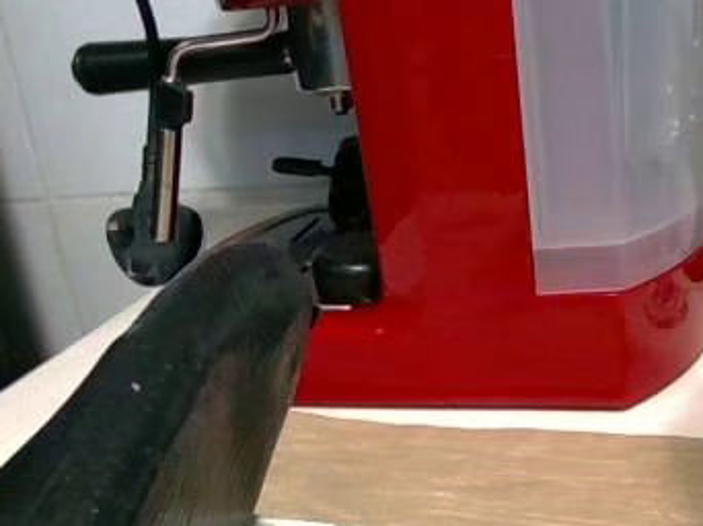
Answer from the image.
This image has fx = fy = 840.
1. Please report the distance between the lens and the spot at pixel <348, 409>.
35.4 cm
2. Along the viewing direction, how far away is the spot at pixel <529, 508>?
27.3 cm
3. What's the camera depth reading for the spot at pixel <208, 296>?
8.5 cm
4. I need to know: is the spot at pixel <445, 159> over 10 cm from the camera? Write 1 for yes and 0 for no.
1
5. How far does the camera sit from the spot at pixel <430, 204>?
31.5 cm
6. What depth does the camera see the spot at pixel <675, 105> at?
29.4 cm
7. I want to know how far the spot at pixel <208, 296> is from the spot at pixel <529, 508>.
21.7 cm
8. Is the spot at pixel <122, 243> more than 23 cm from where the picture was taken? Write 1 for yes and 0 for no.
1
